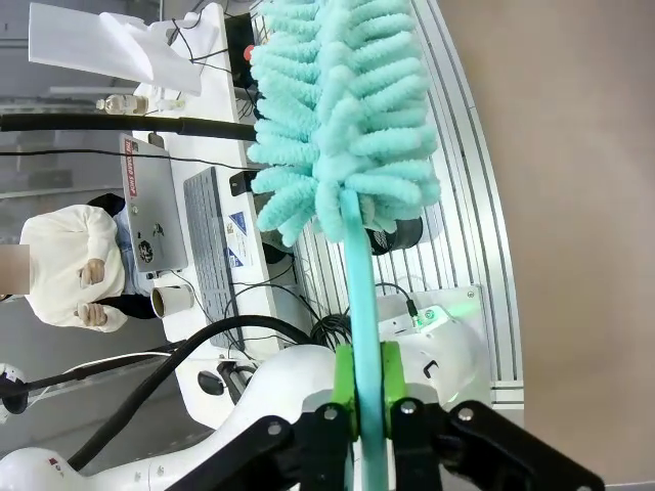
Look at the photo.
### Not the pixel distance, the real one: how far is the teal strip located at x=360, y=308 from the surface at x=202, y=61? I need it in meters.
0.902 m

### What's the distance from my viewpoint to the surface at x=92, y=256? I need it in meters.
1.296 m

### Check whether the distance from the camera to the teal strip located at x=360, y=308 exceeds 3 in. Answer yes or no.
yes

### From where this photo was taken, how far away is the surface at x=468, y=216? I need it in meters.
0.568 m

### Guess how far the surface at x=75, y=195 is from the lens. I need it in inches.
84.8 in

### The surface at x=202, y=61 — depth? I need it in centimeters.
80.6 cm

